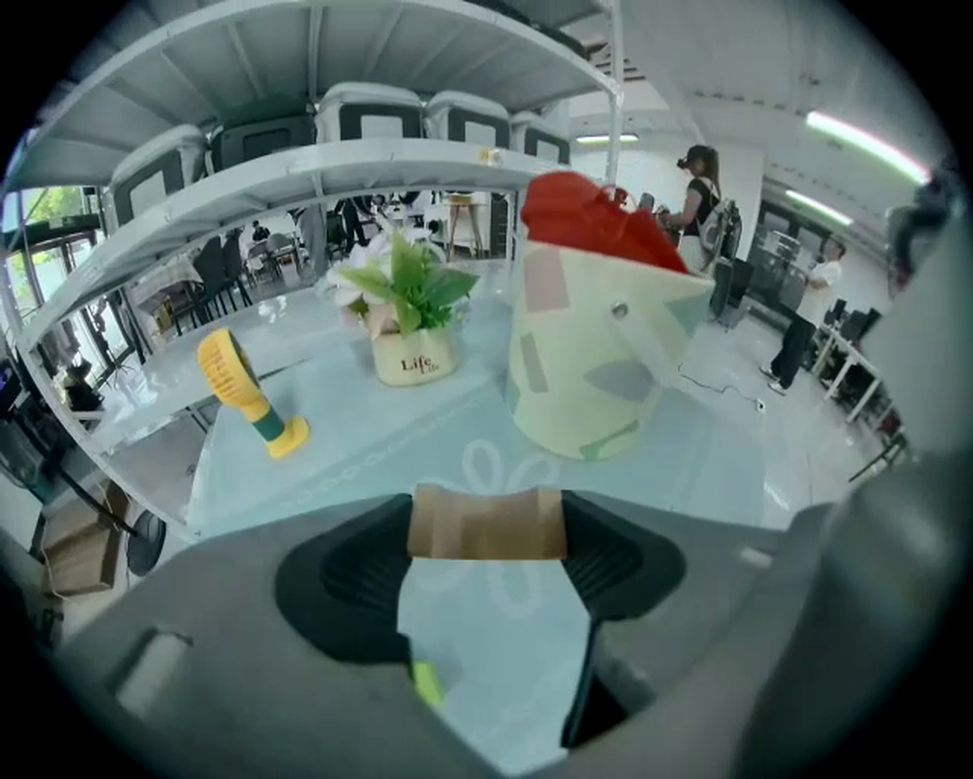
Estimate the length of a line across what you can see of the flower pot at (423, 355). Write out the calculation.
Real size ≈ 10.9 cm
Opposite edges: (376, 363), (454, 352)
Size in pixels = sqrt((454 - 376)^2 + (363 - 352)^2) = 79 px
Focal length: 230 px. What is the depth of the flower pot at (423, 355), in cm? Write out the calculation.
Depth = focal length * real size / size in pixels = 230 * 10.9 / 79 = 31.7 cm
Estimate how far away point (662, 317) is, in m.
0.125
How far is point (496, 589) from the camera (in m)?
0.136
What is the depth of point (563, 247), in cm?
13.2
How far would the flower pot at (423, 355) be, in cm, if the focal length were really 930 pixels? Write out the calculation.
Depth = focal length * real size / size in pixels = 930 * 10.9 / 79 = 128.3 cm
